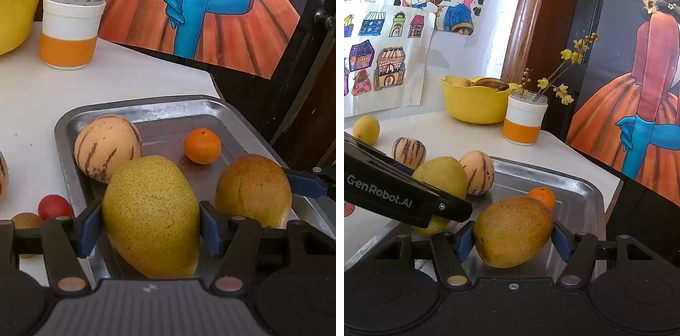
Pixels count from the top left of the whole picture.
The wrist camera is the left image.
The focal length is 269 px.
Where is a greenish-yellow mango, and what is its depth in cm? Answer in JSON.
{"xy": [151, 216], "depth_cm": 11.7}
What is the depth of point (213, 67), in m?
0.754
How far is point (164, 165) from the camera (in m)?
0.134
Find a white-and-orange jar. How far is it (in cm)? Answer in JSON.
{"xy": [70, 30], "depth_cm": 29.6}
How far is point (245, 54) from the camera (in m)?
0.735
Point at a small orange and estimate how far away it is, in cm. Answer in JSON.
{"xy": [202, 146], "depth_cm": 23.0}
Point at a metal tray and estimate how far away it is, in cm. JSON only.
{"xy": [148, 107], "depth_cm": 27.7}
